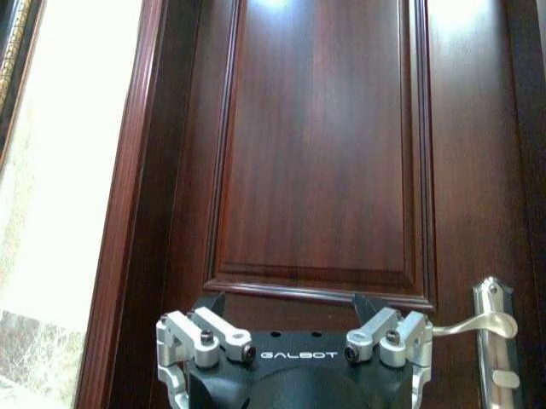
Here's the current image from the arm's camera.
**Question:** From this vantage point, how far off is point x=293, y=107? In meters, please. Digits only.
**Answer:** 0.589

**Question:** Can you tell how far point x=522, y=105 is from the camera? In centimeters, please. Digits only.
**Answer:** 39.4

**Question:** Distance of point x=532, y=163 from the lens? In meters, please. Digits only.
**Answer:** 0.368

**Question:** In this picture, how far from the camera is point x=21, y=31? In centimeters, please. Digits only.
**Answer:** 75.6

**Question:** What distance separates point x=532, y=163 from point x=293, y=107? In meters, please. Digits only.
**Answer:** 0.393

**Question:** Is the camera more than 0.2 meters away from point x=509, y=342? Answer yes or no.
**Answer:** Yes

